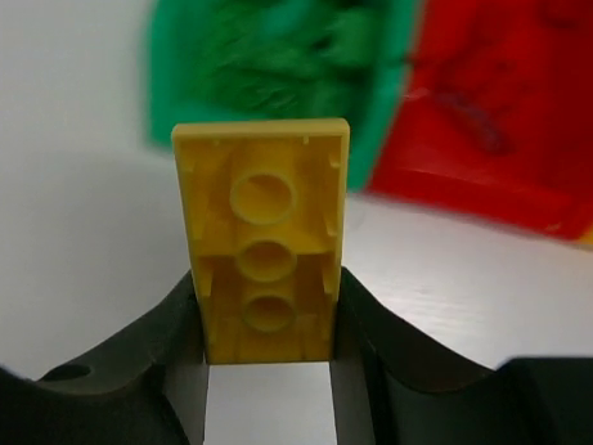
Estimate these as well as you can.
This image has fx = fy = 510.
Q1. Which is closest to the camera between pixel (323,202) and pixel (492,122)?
A1. pixel (323,202)

Q2. Which one is more distant from the lens: pixel (259,48) or pixel (323,245)?
A2. pixel (259,48)

Q3. How far from pixel (259,48) is pixel (48,273), in inches? Number only.
A3. 7.0

